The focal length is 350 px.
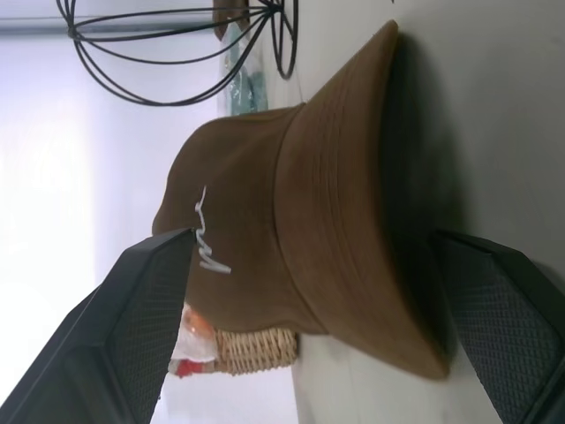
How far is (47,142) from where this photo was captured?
78.2cm

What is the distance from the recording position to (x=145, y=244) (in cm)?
8.1

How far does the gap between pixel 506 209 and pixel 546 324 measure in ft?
0.120

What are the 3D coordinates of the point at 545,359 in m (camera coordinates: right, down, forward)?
(0.046, 0.026, 0.060)

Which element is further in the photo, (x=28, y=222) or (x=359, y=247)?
(x=28, y=222)

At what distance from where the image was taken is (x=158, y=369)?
74mm

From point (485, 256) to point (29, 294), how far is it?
88.8cm

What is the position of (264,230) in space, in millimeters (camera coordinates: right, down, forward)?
(-8, 8, 153)

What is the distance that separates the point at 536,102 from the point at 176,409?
0.738 meters

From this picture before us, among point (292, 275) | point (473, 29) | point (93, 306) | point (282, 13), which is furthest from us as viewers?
point (282, 13)

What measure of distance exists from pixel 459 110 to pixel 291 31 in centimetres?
25.2

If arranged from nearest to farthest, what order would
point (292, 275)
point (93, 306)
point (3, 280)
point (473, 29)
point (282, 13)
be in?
point (93, 306) < point (473, 29) < point (292, 275) < point (282, 13) < point (3, 280)

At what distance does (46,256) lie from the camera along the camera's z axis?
74.2 cm

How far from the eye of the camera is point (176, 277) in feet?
0.285

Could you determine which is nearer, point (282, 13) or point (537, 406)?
point (537, 406)

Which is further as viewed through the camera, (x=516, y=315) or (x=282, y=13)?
(x=282, y=13)

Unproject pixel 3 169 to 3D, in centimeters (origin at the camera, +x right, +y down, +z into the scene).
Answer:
(-62.2, -9.9, 76.6)

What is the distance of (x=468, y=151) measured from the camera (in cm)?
9.5

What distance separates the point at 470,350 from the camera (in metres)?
0.082

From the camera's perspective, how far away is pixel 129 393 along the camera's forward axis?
62mm

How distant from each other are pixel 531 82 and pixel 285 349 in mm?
431

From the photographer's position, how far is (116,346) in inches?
2.30

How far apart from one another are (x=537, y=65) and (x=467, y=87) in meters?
0.017
